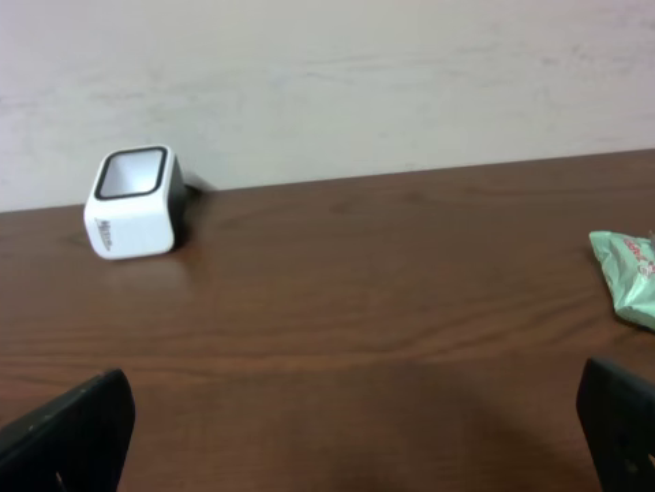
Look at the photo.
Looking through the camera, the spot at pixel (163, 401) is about 31 centimeters away.
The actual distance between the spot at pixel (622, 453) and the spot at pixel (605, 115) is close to 61 centimeters.
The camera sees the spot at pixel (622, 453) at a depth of 8 centimeters.
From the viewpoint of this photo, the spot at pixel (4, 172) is 60 centimeters away.
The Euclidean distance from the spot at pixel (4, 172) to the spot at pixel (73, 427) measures 67 centimeters.
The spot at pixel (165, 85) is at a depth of 54 centimeters.
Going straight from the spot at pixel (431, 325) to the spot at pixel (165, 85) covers 43 centimeters.
